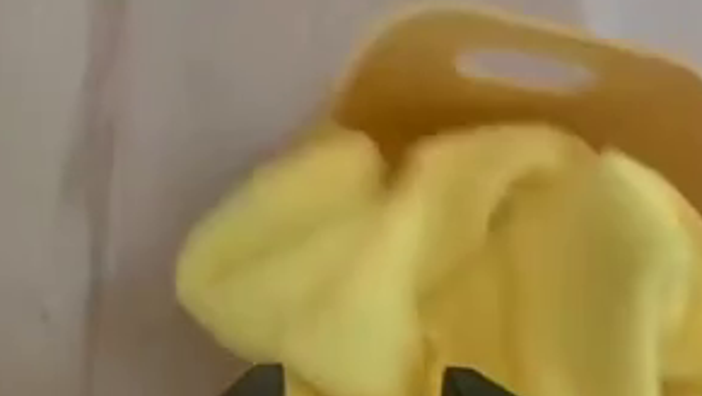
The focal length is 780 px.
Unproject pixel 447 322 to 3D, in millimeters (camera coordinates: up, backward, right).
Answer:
(-30, -190, 23)

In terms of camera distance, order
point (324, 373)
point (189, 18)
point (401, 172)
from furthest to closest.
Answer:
1. point (189, 18)
2. point (401, 172)
3. point (324, 373)

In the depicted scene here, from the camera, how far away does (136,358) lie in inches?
8.31

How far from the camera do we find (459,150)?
0.201 m

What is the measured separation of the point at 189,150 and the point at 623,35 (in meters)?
0.204

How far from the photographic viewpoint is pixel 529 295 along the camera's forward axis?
0.191 m

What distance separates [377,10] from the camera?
0.921ft

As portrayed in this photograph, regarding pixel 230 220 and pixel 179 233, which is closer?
pixel 230 220

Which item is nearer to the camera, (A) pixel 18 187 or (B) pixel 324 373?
(B) pixel 324 373

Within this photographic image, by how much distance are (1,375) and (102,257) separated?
41 mm

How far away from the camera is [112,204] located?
218 mm

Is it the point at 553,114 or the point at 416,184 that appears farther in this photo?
the point at 553,114

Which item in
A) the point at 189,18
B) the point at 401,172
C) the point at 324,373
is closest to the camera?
the point at 324,373

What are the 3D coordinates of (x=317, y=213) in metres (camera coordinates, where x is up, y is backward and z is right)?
(-0.004, -0.183, -0.008)

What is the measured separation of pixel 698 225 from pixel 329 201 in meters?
0.089

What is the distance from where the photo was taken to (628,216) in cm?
18.5

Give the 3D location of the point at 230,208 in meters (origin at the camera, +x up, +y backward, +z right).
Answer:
(-0.003, -0.176, -0.028)

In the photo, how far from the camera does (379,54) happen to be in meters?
0.203

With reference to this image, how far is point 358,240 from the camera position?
0.598 feet

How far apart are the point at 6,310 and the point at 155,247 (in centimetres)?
4.4

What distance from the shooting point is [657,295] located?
0.183 meters

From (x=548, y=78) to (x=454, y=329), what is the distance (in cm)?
7.5

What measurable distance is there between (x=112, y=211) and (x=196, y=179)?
1.09 inches
